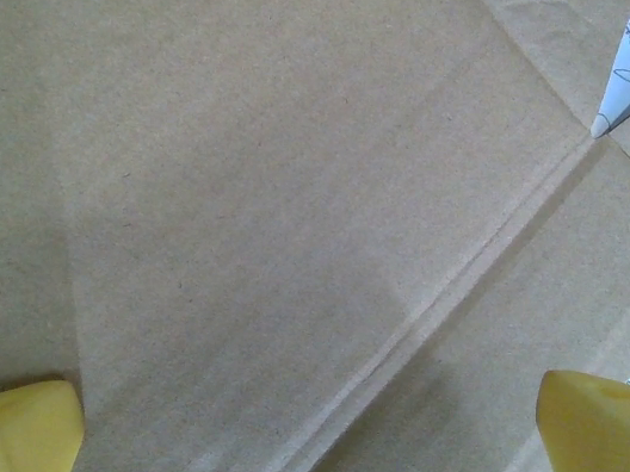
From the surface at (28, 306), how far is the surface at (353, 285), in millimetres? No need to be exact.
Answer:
72
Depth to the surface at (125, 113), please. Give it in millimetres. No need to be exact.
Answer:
102
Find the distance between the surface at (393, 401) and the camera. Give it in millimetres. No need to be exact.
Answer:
115
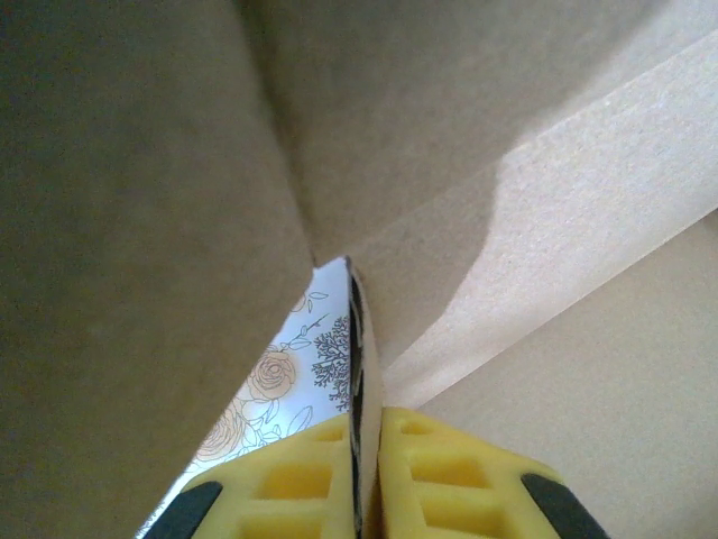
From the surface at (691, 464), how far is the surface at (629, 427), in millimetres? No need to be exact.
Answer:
40
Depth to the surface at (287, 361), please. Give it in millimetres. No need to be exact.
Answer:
242
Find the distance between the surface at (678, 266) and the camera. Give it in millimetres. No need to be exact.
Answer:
276
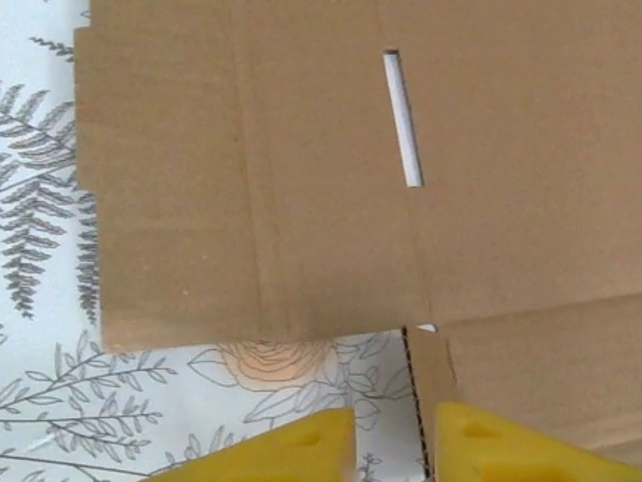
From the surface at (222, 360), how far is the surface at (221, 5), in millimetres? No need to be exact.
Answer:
134
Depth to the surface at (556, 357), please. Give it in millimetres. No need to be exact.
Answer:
201
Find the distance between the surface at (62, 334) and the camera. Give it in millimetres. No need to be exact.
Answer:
183
